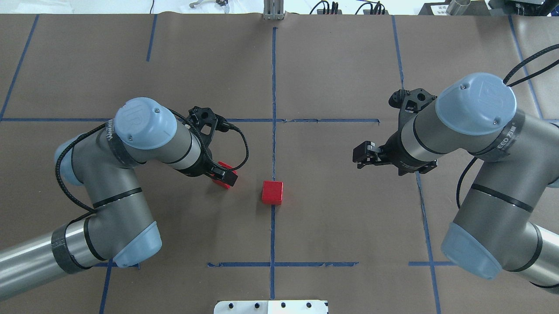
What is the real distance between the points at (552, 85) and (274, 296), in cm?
104.1
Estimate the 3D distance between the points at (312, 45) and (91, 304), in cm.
93.7
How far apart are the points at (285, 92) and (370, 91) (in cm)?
26.1
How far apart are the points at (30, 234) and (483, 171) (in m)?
0.989
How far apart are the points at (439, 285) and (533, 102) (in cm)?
64.4
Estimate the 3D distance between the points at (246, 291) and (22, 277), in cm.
43.7
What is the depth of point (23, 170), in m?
0.829
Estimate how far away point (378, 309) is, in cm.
72.3
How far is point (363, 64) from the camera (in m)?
0.974
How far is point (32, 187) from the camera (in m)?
0.822
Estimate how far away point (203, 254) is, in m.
0.764
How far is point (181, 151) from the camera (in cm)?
51.6
